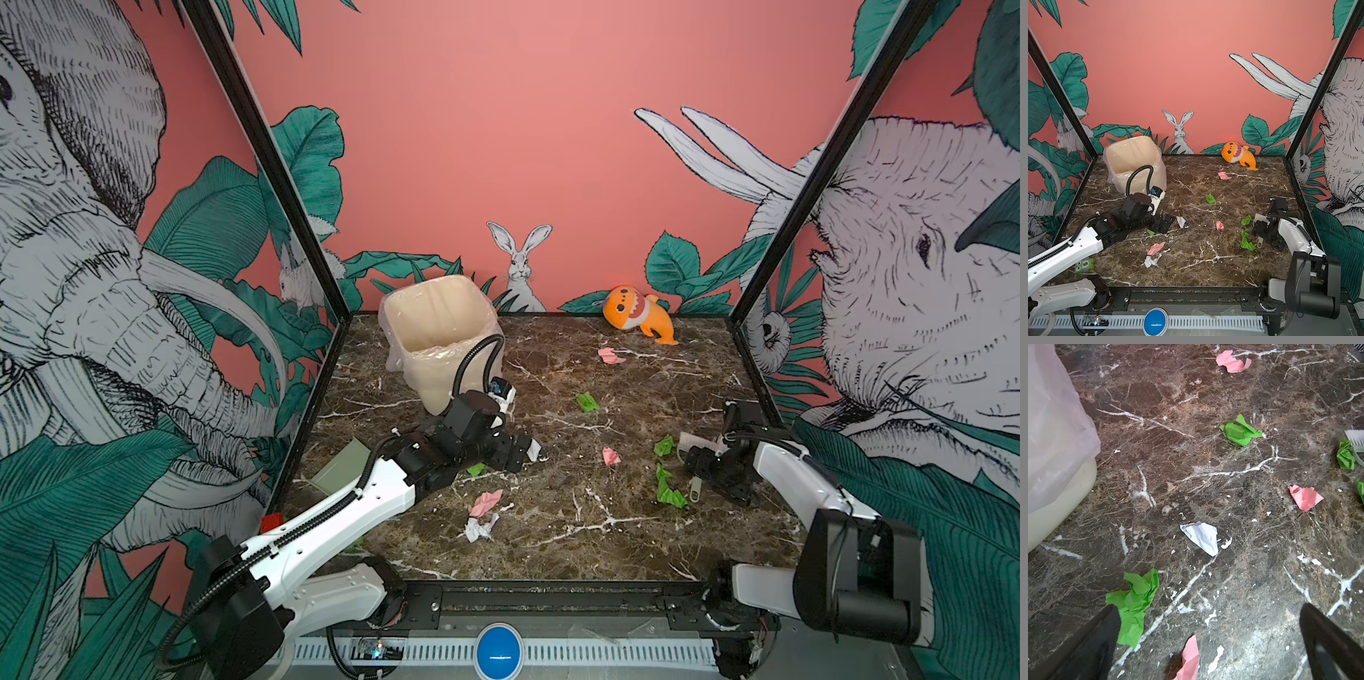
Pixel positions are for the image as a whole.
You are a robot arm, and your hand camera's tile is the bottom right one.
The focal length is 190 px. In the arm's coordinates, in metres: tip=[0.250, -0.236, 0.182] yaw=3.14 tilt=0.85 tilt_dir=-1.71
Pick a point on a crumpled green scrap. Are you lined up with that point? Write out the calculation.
Crumpled green scrap: at (1133, 603)
Going straight down, the gripper lands at: (1187, 597)
Offset right in the picture ≈ -0.062 m
Offset up in the picture ≈ -0.003 m
Picture right, in the arm's axes = (cos(yaw), sin(yaw)) = (cos(3.14), sin(3.14)) = (-1.000, 0.002)
Picture up, in the arm's axes = (-sin(yaw), cos(yaw)) = (-0.002, -1.000)
Move = offset right · picture right + offset up · picture up = -0.062 · (-1.000, 0.002) + (-0.003) · (-0.002, -1.000) = (0.062, 0.003) m
New position = tip + move = (0.250, -0.236) + (0.062, 0.003) = (0.312, -0.233) m
Length of the move = √(0.062² + 0.003²) = 0.062 m
Lined up (within 0.02 m)? 0.062 ≥ 0.02, so no
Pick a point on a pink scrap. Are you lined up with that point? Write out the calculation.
Pink scrap: at (1190, 659)
Going straight down, the gripper lands at: (1187, 597)
Offset right in the picture ≈ 0.006 m
Offset up in the picture ≈ -0.063 m
Picture right, in the arm's axes = (cos(yaw), sin(yaw)) = (cos(3.14), sin(3.14)) = (-1.000, 0.002)
Picture up, in the arm's axes = (-sin(yaw), cos(yaw)) = (-0.002, -1.000)
Move = offset right · picture right + offset up · picture up = 0.006 · (-1.000, 0.002) + (-0.063) · (-0.002, -1.000) = (-0.006, 0.063) m
New position = tip + move = (0.250, -0.236) + (-0.006, 0.063) = (0.244, -0.173) m
Length of the move = √((-0.006)² + 0.063²) = 0.063 m
Lined up (within 0.02 m)? 0.063 ≥ 0.02, so no
